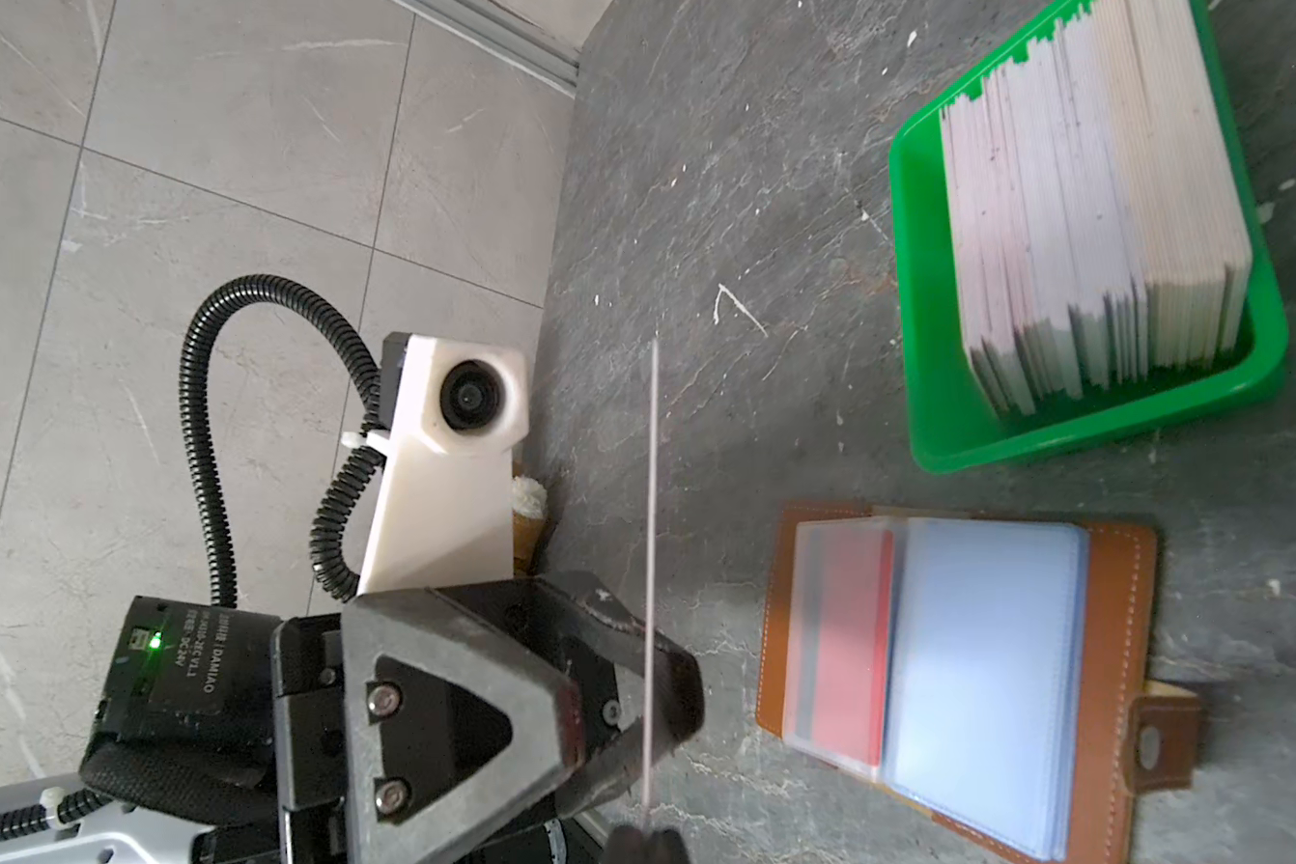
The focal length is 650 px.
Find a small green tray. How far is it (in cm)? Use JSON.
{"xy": [960, 432], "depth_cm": 22.2}
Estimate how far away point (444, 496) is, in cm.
20.1
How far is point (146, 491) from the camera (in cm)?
61.5
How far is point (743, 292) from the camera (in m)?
0.394
